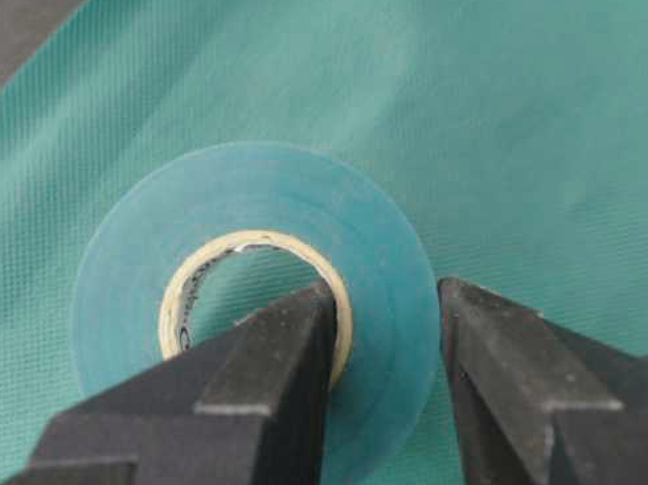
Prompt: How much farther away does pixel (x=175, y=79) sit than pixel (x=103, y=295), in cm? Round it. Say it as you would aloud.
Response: Six centimetres

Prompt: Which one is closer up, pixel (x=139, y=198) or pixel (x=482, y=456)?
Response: Pixel (x=482, y=456)

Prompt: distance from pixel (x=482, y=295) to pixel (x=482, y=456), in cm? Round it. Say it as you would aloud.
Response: Three centimetres

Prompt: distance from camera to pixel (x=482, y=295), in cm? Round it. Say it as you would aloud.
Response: Fourteen centimetres

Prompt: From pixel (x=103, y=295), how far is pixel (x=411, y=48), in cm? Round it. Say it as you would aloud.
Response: Eleven centimetres

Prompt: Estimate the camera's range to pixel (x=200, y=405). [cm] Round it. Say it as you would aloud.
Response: Nine centimetres

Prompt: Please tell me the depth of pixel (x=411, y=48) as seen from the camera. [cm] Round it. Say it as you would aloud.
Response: Twenty-three centimetres

